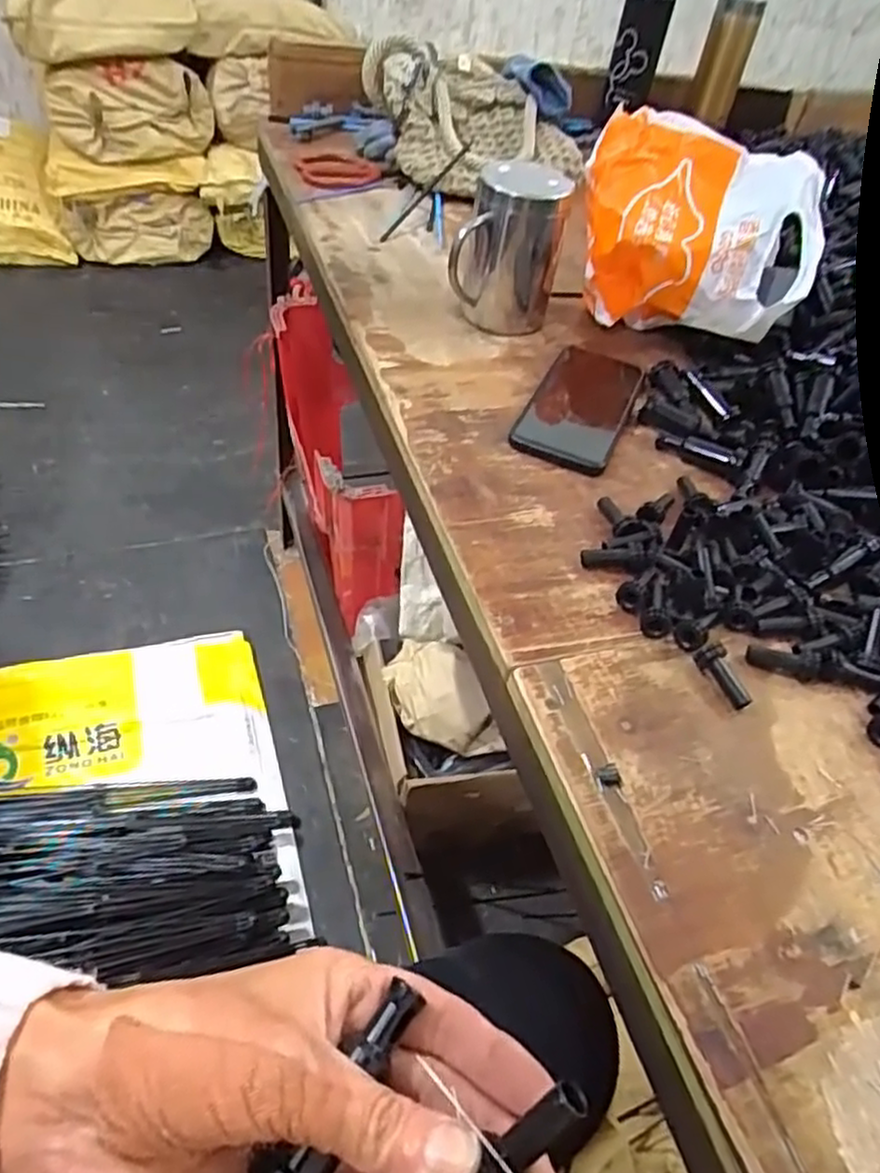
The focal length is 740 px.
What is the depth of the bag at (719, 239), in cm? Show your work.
Opposite edges: (587, 225), (823, 225)
Physical span ≈ 20.3 cm
Span in pixels = 823 - 587 = 236 px
Distance from the camera = focal length * physical span / span in pixels = 740 * 20.3 / 236 = 63.7 cm
